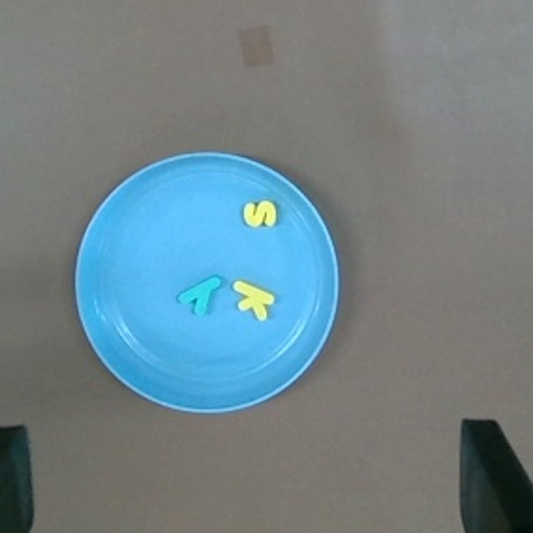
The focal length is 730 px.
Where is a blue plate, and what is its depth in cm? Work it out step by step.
Location: (169, 243)
Edges: (115, 374), (299, 189)
Size in pixels = √((299 - 115)² + (374 - 189)²) = 261 px
True size ≈ 19.9 cm
Distance from the camera = focal length × true size / size in pixels = 730 × 19.9 / 261 = 55.7 cm
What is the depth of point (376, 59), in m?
0.568
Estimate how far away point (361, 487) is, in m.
0.578
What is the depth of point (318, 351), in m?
0.550
